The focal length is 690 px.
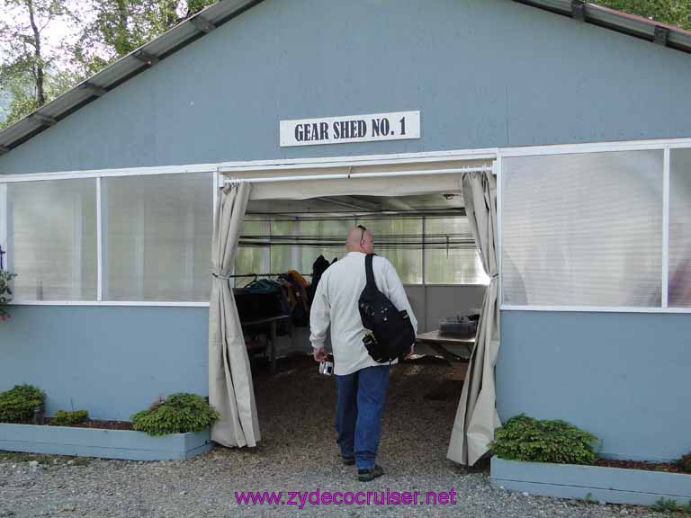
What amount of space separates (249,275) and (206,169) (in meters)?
4.72

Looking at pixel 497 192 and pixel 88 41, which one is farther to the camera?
pixel 88 41

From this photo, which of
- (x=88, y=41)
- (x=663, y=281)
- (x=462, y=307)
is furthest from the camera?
(x=88, y=41)

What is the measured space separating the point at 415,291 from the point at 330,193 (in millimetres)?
6493

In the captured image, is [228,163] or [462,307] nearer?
[228,163]

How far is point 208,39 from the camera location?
652 centimetres

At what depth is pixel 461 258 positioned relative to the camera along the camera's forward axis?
1221 cm

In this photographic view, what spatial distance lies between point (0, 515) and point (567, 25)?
5675 mm

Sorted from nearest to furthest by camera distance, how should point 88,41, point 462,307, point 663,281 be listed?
point 663,281
point 462,307
point 88,41

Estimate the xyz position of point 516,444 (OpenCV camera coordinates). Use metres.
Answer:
(1.29, 1.40, 5.18)

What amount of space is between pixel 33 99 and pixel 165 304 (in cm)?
1592

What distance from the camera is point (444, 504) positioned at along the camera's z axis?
4945 mm

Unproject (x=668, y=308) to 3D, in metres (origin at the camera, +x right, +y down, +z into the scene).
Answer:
(2.47, 0.38, 5.27)

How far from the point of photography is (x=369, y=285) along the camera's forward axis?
17.5ft

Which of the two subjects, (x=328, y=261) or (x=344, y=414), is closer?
(x=344, y=414)

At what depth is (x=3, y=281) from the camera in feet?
22.7

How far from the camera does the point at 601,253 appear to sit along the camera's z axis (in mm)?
5445

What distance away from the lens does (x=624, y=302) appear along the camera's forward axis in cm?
538

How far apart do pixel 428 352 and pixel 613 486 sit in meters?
7.02

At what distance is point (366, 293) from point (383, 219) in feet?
23.6

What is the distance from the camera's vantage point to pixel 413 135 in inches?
231

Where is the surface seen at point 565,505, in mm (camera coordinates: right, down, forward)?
(1562, 1753, 4875)

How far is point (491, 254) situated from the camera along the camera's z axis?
18.3ft
